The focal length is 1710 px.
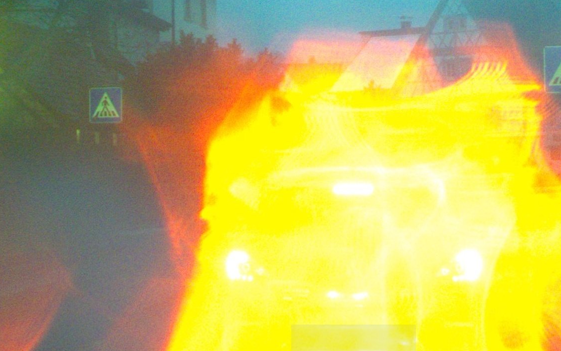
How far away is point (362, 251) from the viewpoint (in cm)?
943

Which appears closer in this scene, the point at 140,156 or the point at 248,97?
the point at 140,156

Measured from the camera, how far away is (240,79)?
45.3m

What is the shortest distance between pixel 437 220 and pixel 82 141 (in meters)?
27.7

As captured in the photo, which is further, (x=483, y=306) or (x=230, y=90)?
(x=230, y=90)

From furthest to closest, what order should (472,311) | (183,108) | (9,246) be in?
(183,108)
(9,246)
(472,311)

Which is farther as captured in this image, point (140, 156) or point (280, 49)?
point (280, 49)

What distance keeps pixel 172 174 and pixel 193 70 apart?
9.30 ft

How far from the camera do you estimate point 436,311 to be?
9.39 metres

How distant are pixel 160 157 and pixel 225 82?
8.21 m

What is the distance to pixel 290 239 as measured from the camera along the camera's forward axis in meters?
9.50

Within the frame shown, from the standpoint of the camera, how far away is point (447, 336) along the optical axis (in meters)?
9.35

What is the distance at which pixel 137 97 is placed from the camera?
36.4 m

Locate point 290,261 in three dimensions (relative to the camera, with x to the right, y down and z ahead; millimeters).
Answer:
(59, 475, 9482)

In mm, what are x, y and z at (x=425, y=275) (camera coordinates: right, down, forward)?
(800, 548, 9434)

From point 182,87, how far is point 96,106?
6.16 feet

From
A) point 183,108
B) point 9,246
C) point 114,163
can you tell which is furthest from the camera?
point 183,108

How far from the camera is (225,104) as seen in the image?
36690 millimetres

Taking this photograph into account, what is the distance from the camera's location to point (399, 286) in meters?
9.43

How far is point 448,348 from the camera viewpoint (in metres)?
9.34

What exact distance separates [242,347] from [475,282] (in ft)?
4.42

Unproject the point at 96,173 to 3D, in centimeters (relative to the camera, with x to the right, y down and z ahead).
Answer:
(-393, -6, 3659)

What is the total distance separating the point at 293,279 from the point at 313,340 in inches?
14.4
